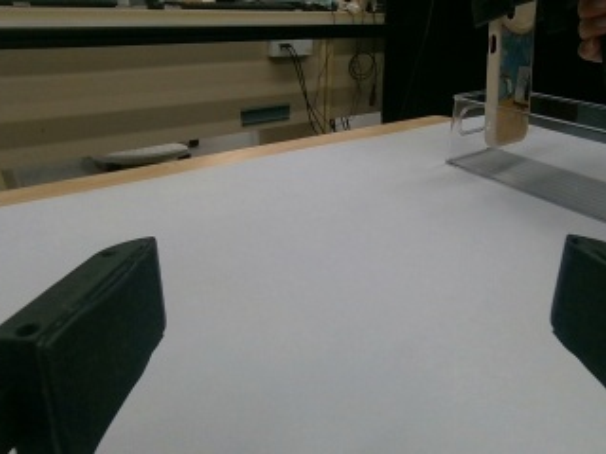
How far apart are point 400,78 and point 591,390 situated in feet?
4.748

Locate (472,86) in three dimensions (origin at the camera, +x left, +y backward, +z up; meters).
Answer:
(-0.516, -1.234, 0.430)

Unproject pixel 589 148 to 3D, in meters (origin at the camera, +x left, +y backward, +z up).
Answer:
(-0.271, -0.378, 0.074)

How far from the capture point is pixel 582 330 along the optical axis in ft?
0.273

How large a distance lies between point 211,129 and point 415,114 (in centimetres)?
75.0

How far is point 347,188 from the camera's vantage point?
39.5 centimetres

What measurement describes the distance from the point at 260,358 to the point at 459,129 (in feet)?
1.140

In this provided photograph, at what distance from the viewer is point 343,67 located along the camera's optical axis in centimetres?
170.4

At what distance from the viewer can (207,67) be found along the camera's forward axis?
4.651 ft

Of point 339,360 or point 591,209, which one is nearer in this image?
point 339,360

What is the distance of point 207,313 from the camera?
236 millimetres

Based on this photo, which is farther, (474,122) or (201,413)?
(474,122)

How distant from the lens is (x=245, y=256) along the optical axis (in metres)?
0.287

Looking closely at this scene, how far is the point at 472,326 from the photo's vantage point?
226mm

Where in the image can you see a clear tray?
(574, 180)

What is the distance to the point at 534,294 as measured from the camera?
0.252 metres

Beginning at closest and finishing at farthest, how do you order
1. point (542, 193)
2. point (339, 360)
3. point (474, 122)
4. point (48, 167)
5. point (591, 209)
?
point (339, 360)
point (591, 209)
point (542, 193)
point (474, 122)
point (48, 167)

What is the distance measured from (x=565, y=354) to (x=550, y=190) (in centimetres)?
22.8
